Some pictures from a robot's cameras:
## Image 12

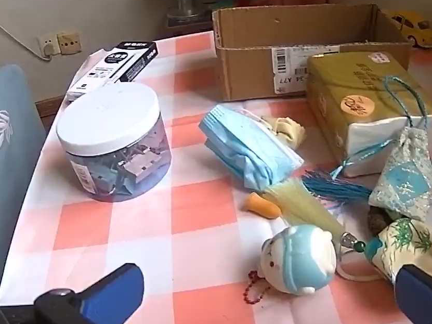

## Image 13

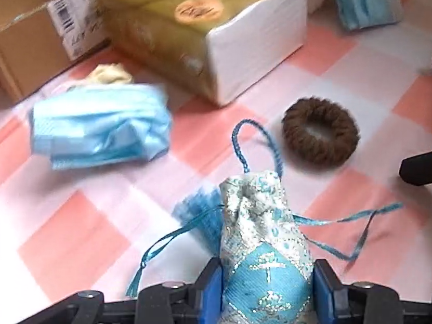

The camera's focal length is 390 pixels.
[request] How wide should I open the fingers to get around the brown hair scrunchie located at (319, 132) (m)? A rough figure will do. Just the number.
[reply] 0.05
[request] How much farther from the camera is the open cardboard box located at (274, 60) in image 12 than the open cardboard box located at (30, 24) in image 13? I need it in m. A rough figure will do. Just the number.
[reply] 0.18
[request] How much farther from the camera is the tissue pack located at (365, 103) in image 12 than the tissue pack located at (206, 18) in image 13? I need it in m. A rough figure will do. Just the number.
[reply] 0.12
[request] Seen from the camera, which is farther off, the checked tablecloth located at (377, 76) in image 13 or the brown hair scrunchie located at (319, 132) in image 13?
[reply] checked tablecloth
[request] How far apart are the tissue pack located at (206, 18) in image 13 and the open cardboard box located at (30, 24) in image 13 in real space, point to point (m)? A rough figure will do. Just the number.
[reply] 0.14
